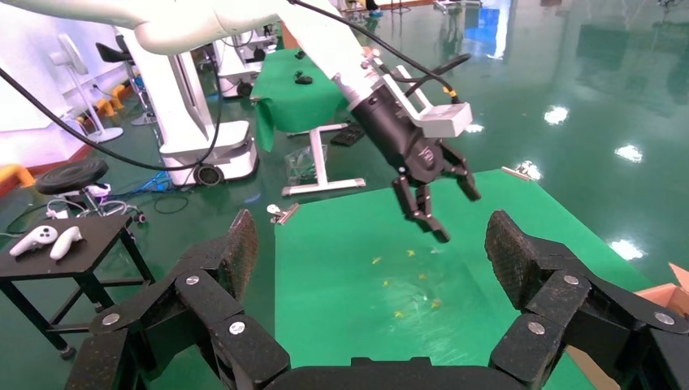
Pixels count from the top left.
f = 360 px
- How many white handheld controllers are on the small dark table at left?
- There are two white controllers on the table.
- Is the side table at column 84, row 258 less than 200 cm from the camera? True or false?
- true
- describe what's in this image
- A white robot arm with a dark multi-fingered hand reaches over a green-covered table with small yellow pieces scattered on it, seen between two black gripper jaws in a lab with a shiny green floor.
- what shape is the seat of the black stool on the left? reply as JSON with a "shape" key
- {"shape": "round"}
